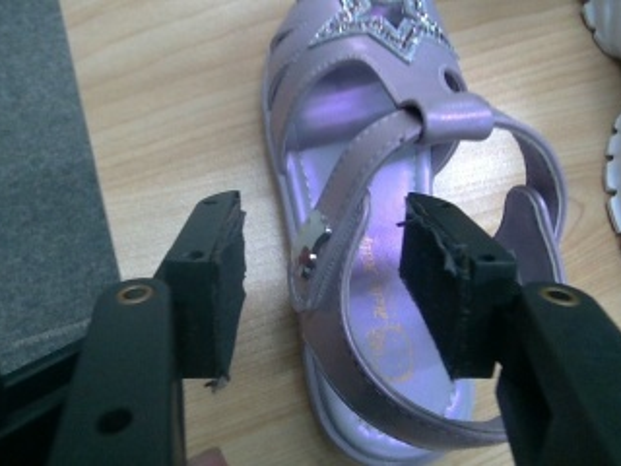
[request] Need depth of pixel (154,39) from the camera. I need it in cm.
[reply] The distance between the lens and pixel (154,39) is 17.5cm.
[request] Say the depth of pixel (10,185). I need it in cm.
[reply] In camera coordinates, pixel (10,185) has a depth of 78.1cm.
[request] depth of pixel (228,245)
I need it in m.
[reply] The depth of pixel (228,245) is 0.088m.
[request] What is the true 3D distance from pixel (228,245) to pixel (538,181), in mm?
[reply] In the real scene, pixel (228,245) and pixel (538,181) are separated by 74mm, point to point.
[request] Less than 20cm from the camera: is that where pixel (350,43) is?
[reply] yes
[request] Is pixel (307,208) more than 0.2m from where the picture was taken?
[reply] no
